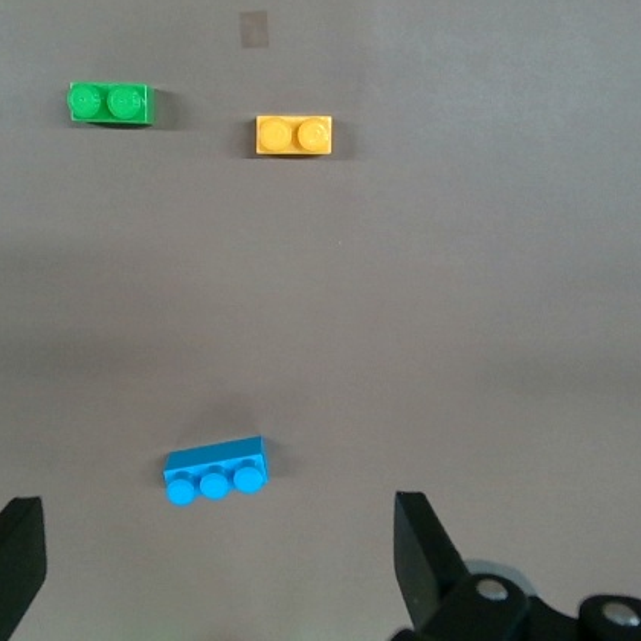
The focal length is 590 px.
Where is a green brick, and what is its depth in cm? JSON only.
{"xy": [96, 103], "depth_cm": 47.3}
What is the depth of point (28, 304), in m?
0.56
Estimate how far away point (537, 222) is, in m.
0.54
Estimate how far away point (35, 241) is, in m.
0.54
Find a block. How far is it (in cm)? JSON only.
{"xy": [212, 472], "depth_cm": 54.8}
